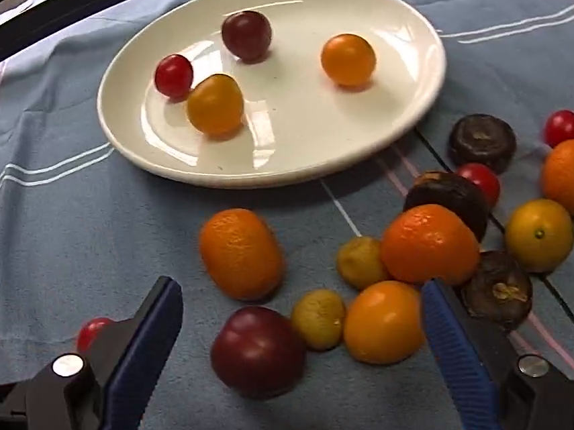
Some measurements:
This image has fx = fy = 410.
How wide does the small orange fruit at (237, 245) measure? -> The span of the small orange fruit at (237, 245) from edge to edge is 3.5 cm.
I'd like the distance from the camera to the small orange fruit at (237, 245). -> The camera sees the small orange fruit at (237, 245) at a depth of 18.1 cm.
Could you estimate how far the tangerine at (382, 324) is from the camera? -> The tangerine at (382, 324) has a depth from the camera of 15.9 cm.
